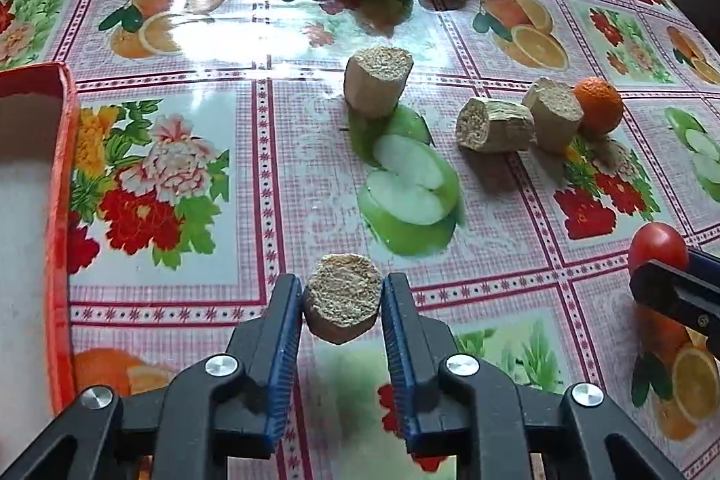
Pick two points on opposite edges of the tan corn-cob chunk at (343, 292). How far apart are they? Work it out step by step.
Physical size: about 2.7 cm
Endpoints: (337, 345), (348, 253)
Size in the image = sqrt((348 - 337)^2 + (345 - 253)^2) = 93 px
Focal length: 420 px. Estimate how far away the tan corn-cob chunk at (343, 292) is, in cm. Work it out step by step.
Depth = focal length * physical size / size in the image = 420 * 2.7 / 93 = 12.2 cm
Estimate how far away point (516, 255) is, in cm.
16.8
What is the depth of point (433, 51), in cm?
24.4
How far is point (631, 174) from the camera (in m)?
0.21
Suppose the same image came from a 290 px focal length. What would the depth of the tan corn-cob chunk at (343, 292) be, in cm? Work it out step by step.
Depth = focal length * physical size / size in the image = 290 * 2.7 / 93 = 8.4 cm
